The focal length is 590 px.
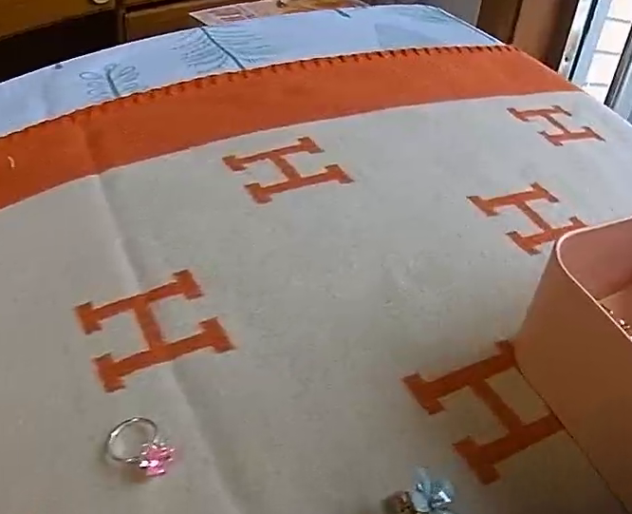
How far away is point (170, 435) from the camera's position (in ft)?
0.547

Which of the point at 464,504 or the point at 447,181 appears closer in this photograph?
the point at 464,504

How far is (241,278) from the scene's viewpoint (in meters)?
0.217

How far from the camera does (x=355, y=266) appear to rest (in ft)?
0.738

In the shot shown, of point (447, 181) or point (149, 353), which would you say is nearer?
point (149, 353)

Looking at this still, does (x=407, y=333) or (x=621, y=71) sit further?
(x=621, y=71)

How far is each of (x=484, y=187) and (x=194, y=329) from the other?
0.154 m

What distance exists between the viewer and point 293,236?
0.237m

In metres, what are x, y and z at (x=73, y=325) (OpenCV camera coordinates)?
(-0.088, 0.021, 0.199)

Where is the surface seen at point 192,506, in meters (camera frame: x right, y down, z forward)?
(-0.036, 0.068, 0.149)

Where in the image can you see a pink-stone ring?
[139, 447]

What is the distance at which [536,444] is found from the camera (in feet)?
0.551

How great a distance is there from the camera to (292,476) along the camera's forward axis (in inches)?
6.22

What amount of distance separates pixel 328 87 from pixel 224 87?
0.061 m

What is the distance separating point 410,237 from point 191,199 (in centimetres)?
9.6

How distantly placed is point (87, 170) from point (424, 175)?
0.532 feet

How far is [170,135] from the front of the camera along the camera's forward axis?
297mm

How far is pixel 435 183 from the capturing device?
0.888ft
